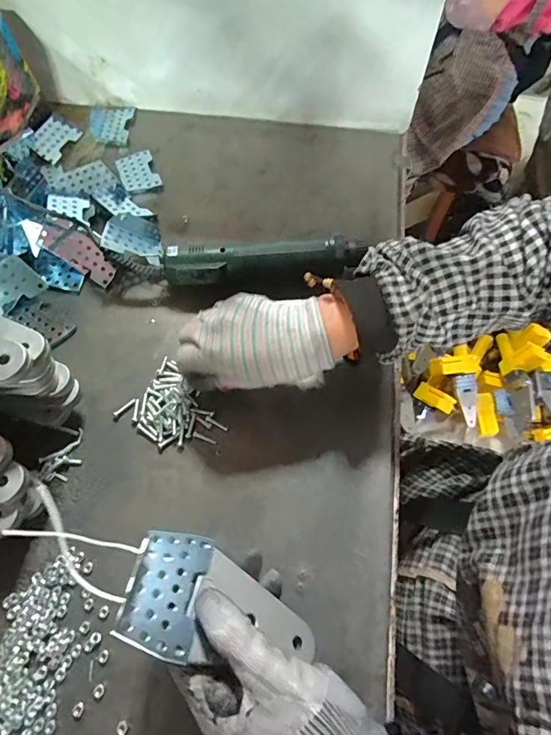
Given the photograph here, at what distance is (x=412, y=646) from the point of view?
371 millimetres

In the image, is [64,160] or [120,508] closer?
[120,508]

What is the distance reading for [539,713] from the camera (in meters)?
0.202

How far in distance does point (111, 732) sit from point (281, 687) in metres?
0.148

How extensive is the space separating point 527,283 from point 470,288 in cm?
4.0

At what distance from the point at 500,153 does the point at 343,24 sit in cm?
90.3

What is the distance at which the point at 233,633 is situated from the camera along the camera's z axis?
0.238 m

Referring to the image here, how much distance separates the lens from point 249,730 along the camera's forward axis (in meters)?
0.223

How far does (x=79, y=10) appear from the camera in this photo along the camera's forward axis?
528mm

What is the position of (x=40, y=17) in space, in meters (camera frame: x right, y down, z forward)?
(-0.298, -0.444, 0.543)

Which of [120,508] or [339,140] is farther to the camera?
[339,140]

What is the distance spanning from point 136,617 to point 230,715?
0.072m

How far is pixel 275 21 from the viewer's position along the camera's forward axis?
0.516m

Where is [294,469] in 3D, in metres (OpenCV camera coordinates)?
(0.016, 0.087, 0.364)

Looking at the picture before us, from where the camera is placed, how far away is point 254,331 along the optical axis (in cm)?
33.2

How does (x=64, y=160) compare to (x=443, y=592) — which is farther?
(x=64, y=160)

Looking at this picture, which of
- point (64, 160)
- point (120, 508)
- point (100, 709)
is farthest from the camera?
point (64, 160)

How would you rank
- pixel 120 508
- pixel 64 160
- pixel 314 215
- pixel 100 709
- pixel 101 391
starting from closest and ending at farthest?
pixel 100 709
pixel 120 508
pixel 101 391
pixel 314 215
pixel 64 160

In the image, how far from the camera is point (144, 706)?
11.54 inches

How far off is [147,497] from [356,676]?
8.05 inches

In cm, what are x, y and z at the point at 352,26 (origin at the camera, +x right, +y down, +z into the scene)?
(9.2, -40.4, 50.7)

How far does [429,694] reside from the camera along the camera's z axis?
341 millimetres

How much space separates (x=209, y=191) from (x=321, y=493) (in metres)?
0.399
